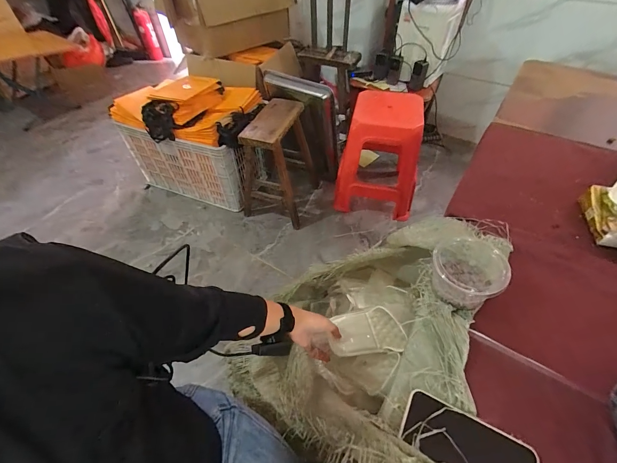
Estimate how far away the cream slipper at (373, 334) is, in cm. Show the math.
Edges: (329, 342), (406, 335)
Real size across the line of sight ≈ 17.2 cm
Size in the image = √((406 - 329)² + (342 - 335)²) = 77 px
Focal length ≈ 300 px
Distance from the camera = focal length · real size / size in the image = 300 · 17.2 / 77 = 67.0 cm
